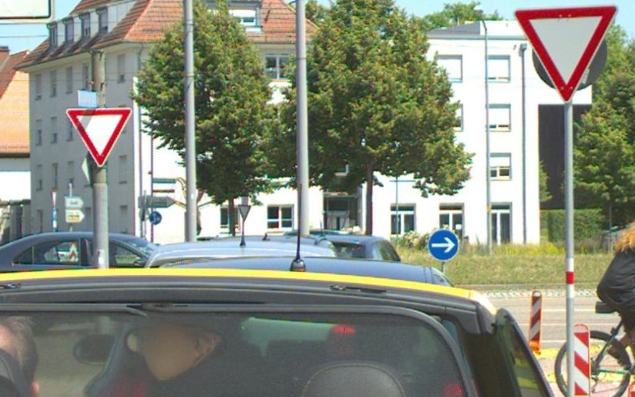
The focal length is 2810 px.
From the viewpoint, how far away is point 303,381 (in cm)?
463

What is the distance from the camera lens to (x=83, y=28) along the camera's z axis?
25.8 m

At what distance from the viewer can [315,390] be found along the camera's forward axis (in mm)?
4628

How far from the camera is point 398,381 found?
4.63 m

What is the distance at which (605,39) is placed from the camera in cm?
2148

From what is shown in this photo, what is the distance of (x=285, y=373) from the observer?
15.2 ft

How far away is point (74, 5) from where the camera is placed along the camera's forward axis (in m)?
25.7
